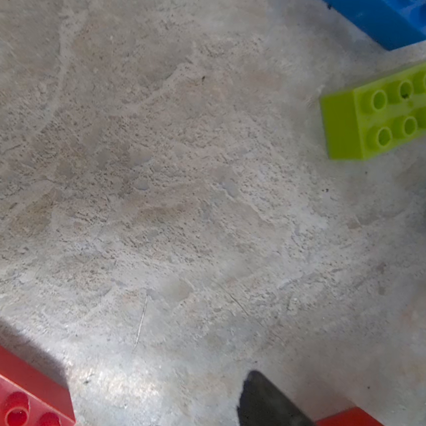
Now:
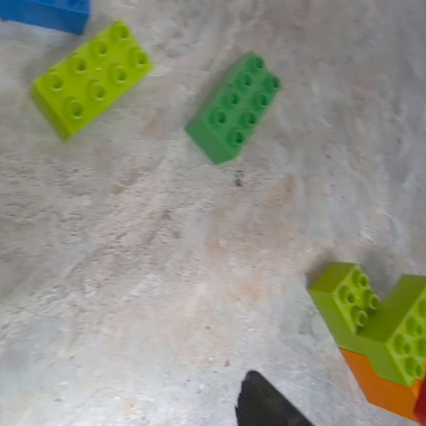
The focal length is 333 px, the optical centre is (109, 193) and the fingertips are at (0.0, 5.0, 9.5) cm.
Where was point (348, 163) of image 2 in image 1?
out of view
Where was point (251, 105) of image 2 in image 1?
out of view
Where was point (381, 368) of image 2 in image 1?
out of view
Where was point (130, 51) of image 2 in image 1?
out of view
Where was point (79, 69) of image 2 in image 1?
[402, 95]
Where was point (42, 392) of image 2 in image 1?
[222, 380]
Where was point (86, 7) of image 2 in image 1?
out of view
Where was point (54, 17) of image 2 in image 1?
[389, 26]
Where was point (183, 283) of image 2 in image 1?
[367, 337]
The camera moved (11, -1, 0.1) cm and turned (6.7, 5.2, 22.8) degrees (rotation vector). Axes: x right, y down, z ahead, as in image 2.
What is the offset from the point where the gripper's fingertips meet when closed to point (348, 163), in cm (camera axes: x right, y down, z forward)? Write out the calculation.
Same point in image 1: out of view, so can't triangulate
Estimated depth ≈ 25.4 cm
Right of the camera ≈ 18.4 cm
Down from the camera ≈ -2.2 cm
From the fingertips = (right, down, depth) - fingertips = (18.4, -2.2, 25.4) - (0.0, 5.0, 9.5) = (18.4, -7.2, 15.9) cm
Is that point where the fingertips would close? no
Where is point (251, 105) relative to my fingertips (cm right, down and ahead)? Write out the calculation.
Same point in image 1: out of view, so can't triangulate
Estimated depth ≈ 20.6 cm
Right of the camera ≈ 8.9 cm
Down from the camera ≈ -5.1 cm
From the fingertips = (right, down, depth) - fingertips = (8.9, -5.1, 20.6) - (0.0, 5.0, 9.5) = (8.9, -10.1, 11.1) cm
Is that point where the fingertips would close? no
